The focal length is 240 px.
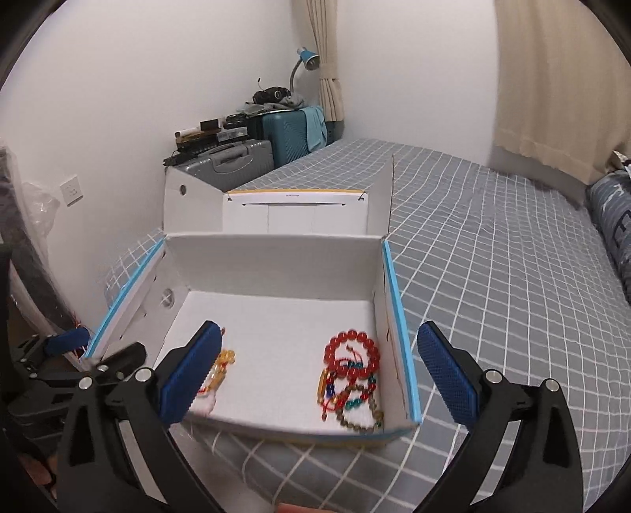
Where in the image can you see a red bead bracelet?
(352,353)

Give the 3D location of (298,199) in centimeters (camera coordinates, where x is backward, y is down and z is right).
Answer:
(-54.0, -13.0, -5.3)

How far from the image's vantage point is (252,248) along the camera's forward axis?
33.1 cm

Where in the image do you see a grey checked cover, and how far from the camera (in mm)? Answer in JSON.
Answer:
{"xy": [492, 276], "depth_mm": 424}

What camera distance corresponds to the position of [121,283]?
1.366ft

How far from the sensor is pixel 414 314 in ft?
1.159

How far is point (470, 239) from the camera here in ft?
1.784

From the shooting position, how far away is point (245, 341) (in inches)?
12.63

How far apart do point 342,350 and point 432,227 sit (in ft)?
1.427

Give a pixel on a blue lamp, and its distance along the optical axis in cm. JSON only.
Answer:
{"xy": [305, 57], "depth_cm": 99.3}

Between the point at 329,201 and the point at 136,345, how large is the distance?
0.475m

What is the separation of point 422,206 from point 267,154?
699mm

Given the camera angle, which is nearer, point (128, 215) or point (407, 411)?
point (407, 411)

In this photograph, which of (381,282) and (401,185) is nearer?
(381,282)

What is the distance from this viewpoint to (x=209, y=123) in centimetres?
84.8

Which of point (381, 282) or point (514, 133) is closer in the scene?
point (381, 282)

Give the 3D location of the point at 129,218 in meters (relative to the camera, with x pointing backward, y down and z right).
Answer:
(-0.784, -0.162, -0.816)

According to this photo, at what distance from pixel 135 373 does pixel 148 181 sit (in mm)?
1064

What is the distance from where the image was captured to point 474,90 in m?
0.765

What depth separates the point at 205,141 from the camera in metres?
0.863
